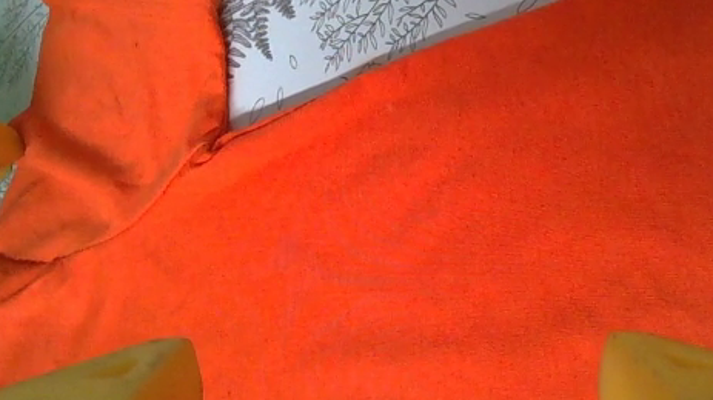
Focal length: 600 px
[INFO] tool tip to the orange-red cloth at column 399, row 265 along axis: 9.2cm
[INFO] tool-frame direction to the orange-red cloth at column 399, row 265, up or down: down
